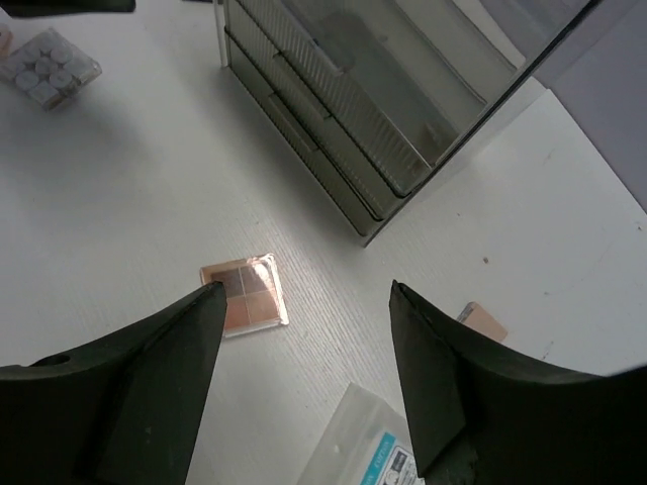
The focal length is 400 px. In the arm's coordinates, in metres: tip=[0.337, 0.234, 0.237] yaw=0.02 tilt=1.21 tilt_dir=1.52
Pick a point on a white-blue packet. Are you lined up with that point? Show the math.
White-blue packet: pixel (374, 450)
Spot straight below the gripper: (272, 341)
Offset right in the image ≈ 0.085 m
Offset up in the image ≈ -0.087 m
Image right, in the arm's axes = (cos(yaw), sin(yaw)) = (cos(0.02), sin(0.02)) = (1.000, 0.020)
Image up, in the arm's axes = (-sin(yaw), cos(yaw)) = (-0.020, 1.000)
Move = offset right × image right + offset up × image up = 0.085 × (1.000, 0.020) + (-0.087) × (-0.020, 1.000) = (0.087, -0.085) m
New position = tip + move = (0.337, 0.234) + (0.087, -0.085) = (0.424, 0.149) m
Length of the move = √(0.087² + (-0.085)²) = 0.122 m
Lined up (within 0.02 m)? 0.122 ≥ 0.02, so no
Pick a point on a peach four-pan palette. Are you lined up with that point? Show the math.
Peach four-pan palette: pixel (243, 295)
Spot straight below the gripper: (272, 341)
Offset right in the image ≈ -0.028 m
Offset up in the image ≈ 0.041 m
Image right, in the arm's axes = (cos(yaw), sin(yaw)) = (cos(0.02), sin(0.02)) = (1.000, 0.020)
Image up, in the arm's axes = (-sin(yaw), cos(yaw)) = (-0.020, 1.000)
Move = offset right × image right + offset up × image up = -0.028 × (1.000, 0.020) + 0.041 × (-0.020, 1.000) = (-0.029, 0.040) m
New position = tip + move = (0.337, 0.234) + (-0.029, 0.040) = (0.308, 0.274) m
Length of the move = √((-0.029)² + 0.040²) = 0.049 m
Lined up (within 0.02 m)? 0.049 ≥ 0.02, so no
